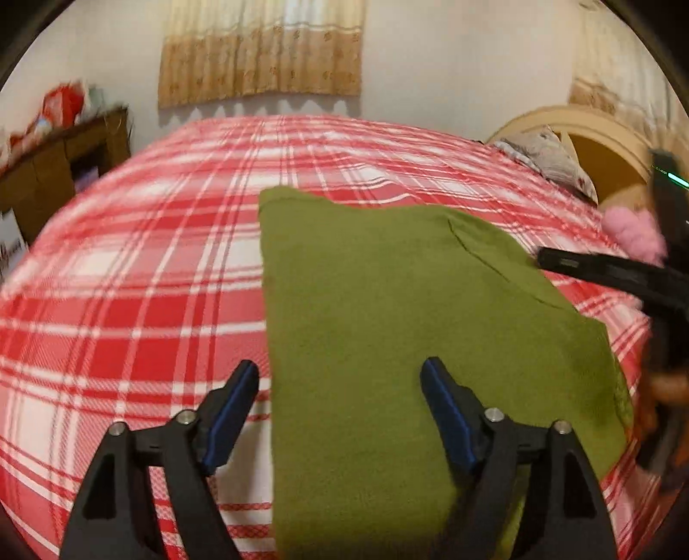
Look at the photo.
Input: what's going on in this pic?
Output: A green piece of fabric, probably a garment, is on a bed with a red and white plaid cover, with black gripper jaws in front of it and another black gripper at the right edge.
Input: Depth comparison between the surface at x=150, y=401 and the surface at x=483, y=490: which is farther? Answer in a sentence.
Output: Depth comparison of the surface at x=150, y=401 and the surface at x=483, y=490: the farther is the surface at x=150, y=401.
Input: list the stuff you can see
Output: A bed with a plaid cover, green fabric, black grippers, curtains, a wooden desk with clutter, a curved headboard, a pillow and a fuzzy pink item.
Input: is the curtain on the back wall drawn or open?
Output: It's drawn closed.
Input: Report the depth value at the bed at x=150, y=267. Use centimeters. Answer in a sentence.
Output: Looking through the camera, the bed at x=150, y=267 is about 18.6 centimeters away.
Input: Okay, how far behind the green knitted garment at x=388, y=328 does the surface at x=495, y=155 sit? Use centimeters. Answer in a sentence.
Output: The depth of the surface at x=495, y=155 exceeds that of the green knitted garment at x=388, y=328 by 77.9 centimeters.
